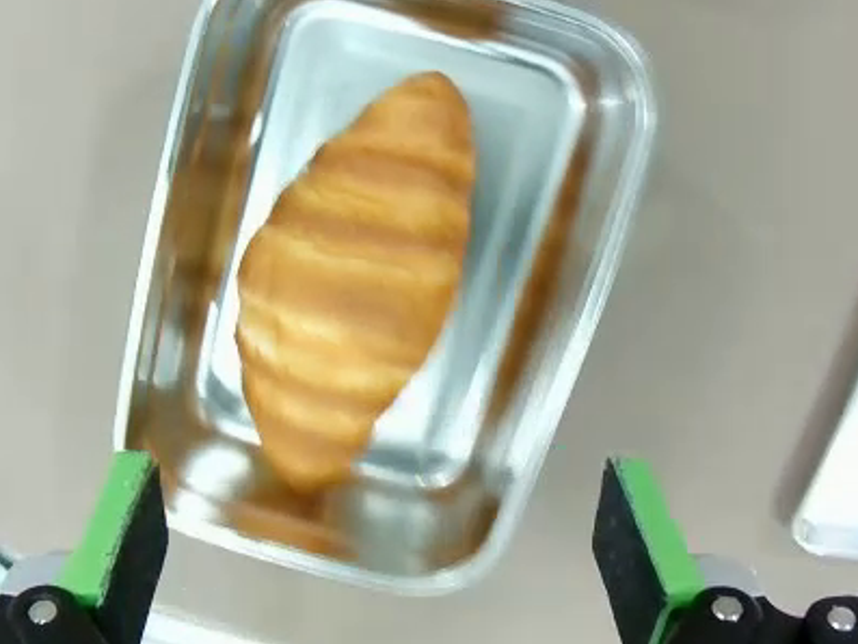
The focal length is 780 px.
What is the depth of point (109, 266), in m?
0.280
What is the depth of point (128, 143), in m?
0.268
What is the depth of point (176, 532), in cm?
30.7
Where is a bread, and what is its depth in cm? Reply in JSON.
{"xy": [353, 266], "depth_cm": 23.0}
